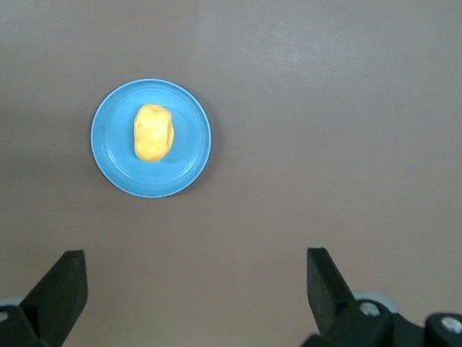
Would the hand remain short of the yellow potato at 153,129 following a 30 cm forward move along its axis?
Yep
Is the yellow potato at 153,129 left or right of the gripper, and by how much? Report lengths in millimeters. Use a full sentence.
The TCP must translate sideways to align with the yellow potato at 153,129, by 91 mm left.
